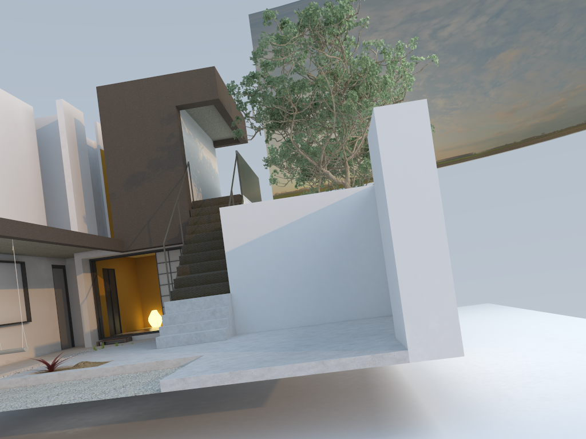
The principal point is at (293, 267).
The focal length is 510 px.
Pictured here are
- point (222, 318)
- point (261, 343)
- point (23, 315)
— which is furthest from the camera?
point (23, 315)

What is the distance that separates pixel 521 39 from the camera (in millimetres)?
18916

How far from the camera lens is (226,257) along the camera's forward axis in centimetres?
883

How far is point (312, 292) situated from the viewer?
28.5 ft

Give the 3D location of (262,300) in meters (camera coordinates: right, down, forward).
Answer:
(-0.53, 0.59, 8.75)

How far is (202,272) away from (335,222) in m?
2.73

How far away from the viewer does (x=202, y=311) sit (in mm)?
8475

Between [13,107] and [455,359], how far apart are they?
34.8 feet

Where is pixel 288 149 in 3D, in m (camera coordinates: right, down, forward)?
(-0.10, -2.80, 11.99)

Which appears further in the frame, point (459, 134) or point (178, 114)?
point (459, 134)

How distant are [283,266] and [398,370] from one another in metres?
2.60

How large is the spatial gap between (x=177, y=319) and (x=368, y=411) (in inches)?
163

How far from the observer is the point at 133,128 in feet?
36.9

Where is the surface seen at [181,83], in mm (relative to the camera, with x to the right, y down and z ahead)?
(-2476, -4077, 11181)

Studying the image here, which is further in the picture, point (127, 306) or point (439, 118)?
point (439, 118)

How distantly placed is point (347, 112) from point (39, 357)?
26.7ft

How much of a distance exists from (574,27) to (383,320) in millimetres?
15956

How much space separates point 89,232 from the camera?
1218 cm

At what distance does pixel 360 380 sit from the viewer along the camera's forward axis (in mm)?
7179

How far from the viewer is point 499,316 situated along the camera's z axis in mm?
12662

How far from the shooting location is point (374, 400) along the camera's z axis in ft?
19.5

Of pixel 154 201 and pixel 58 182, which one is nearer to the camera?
pixel 154 201

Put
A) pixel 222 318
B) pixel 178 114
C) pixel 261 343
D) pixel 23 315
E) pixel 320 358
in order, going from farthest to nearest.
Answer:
1. pixel 178 114
2. pixel 23 315
3. pixel 222 318
4. pixel 261 343
5. pixel 320 358
